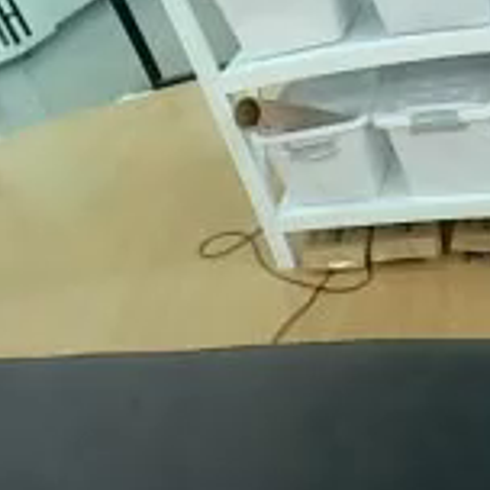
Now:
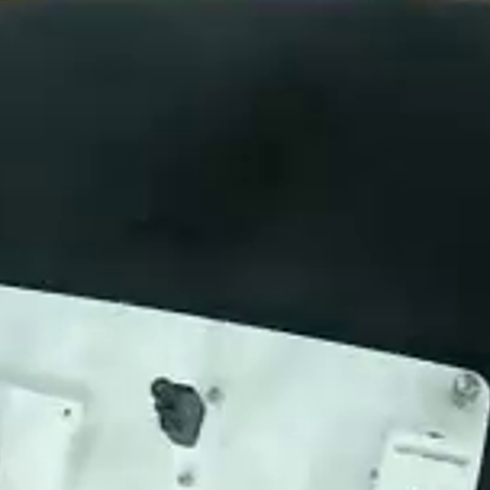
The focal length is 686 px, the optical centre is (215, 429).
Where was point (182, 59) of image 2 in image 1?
[27, 430]
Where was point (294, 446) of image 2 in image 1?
out of view
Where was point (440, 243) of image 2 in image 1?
out of view
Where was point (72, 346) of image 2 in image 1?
out of view
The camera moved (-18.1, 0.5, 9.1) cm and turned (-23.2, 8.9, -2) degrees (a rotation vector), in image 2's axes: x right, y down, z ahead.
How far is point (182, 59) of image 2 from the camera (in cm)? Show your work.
Match in image 1: (27, 430)
Lens distortion: too large to triangulate
Estimated depth ≈ 31.5 cm
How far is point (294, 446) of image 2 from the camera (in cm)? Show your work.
Match in image 1: out of view, so can't triangulate
Estimated depth ≈ 22.7 cm
